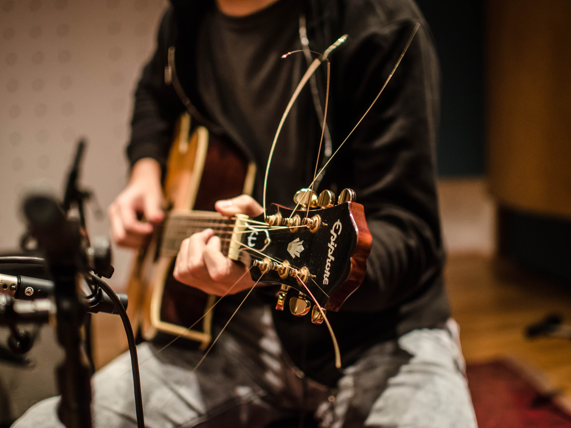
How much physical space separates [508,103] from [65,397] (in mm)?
2299

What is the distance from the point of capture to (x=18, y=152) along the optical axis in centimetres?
190

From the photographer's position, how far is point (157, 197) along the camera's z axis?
88 cm

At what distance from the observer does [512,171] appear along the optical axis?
2043 millimetres

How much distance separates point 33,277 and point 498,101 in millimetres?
2286

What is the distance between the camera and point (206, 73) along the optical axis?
909 millimetres

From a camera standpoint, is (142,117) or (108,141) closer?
(142,117)

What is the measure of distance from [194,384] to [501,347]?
53.3 inches

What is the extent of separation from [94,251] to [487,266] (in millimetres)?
2542

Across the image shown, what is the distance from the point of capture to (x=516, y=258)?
2.53 meters

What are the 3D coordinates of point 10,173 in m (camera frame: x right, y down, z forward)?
(-1.34, -0.20, 1.89)

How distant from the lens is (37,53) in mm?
1884

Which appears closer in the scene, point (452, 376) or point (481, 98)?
point (452, 376)

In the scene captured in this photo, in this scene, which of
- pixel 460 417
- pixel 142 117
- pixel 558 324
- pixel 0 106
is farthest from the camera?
pixel 0 106

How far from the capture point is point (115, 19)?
1.97m

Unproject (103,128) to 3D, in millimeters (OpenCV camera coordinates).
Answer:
(-951, -447, 2021)

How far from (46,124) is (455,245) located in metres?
2.52

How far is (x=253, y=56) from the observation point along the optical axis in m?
0.77

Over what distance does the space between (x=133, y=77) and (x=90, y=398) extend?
206 centimetres

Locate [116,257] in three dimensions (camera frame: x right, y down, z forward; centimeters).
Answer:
(-73, 19, 166)

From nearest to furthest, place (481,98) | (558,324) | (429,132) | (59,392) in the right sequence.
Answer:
(59,392)
(429,132)
(558,324)
(481,98)

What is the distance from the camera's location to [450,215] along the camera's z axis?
2.56 metres
